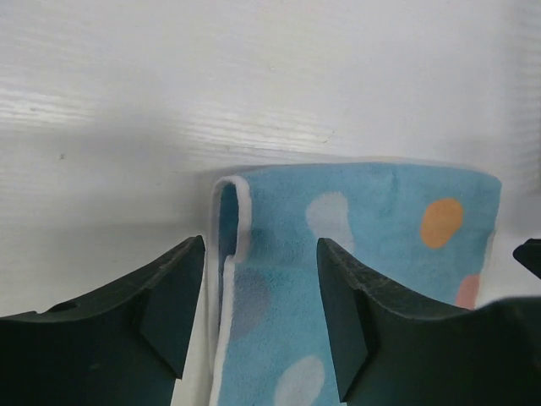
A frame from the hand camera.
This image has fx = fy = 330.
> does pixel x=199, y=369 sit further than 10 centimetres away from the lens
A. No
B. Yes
B
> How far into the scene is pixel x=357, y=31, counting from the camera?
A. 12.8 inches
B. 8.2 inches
B
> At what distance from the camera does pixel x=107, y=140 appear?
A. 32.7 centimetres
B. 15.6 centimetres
B
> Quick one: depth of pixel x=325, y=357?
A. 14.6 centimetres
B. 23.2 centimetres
B
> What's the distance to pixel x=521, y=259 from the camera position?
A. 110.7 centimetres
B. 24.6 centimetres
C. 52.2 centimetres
B
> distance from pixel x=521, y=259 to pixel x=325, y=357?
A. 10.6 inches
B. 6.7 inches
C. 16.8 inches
B
